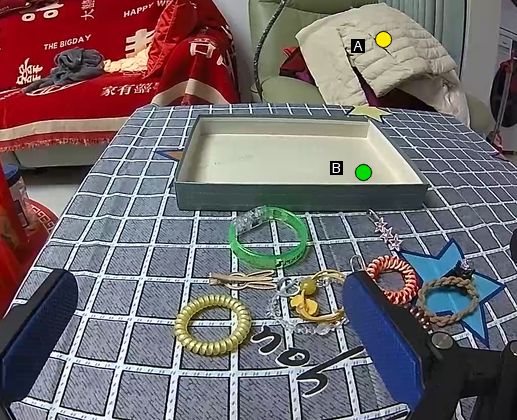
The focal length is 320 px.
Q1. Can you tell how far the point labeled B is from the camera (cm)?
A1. 42cm

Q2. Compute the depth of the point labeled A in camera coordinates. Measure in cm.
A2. 79cm

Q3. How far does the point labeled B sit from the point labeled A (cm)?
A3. 62cm

